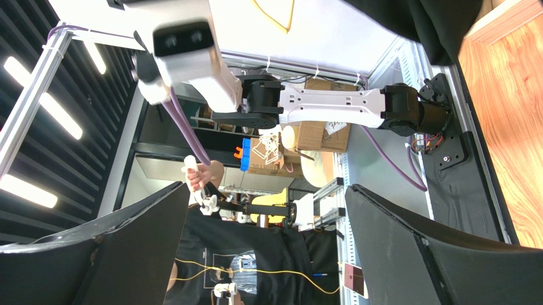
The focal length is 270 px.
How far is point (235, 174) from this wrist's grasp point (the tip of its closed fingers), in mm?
4122

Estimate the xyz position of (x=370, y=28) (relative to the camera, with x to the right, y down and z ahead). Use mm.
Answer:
(279, -335, 734)

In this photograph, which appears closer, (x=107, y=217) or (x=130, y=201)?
(x=107, y=217)

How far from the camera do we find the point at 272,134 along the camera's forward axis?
4.16 meters

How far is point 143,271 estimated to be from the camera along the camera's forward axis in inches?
3.59

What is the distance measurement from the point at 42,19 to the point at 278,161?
300.8cm

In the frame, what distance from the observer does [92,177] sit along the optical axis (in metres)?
3.67

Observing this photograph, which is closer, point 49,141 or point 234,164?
point 49,141

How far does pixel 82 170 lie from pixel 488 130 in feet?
13.33

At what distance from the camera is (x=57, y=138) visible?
9.758 ft

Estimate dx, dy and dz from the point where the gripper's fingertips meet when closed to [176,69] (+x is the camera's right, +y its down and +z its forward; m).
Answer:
(-0.064, -0.076, 0.044)

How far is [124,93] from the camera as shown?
4323 mm

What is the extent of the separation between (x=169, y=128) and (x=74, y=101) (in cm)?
145.8

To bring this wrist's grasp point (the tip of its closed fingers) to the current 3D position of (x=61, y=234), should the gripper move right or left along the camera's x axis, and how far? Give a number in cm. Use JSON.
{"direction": "left", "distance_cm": 5.5}

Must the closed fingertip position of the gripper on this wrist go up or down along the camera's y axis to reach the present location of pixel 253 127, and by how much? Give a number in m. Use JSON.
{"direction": "up", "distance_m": 0.066}

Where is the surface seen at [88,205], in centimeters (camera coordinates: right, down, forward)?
(-236.3, 70.5, 356.0)

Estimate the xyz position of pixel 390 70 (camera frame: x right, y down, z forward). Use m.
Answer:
(0.350, -0.231, 0.776)

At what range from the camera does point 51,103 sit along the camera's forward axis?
8.902ft

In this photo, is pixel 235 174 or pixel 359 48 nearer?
pixel 359 48

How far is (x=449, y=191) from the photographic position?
20.29 inches

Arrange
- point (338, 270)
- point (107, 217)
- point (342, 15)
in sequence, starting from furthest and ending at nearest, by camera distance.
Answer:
point (338, 270) → point (342, 15) → point (107, 217)

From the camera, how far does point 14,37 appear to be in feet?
7.05

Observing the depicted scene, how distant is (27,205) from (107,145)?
1522mm

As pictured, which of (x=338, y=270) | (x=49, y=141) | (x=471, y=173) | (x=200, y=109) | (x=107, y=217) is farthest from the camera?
(x=200, y=109)

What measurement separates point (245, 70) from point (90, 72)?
3436 mm

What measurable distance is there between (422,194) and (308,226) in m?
0.63

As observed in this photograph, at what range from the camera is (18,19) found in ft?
7.24
